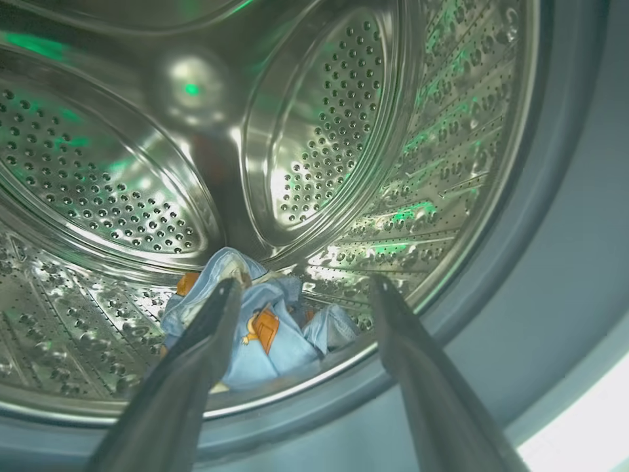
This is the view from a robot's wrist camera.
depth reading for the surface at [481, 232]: 153mm.
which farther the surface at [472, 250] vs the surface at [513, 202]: The surface at [472, 250].
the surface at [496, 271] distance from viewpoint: 144mm.
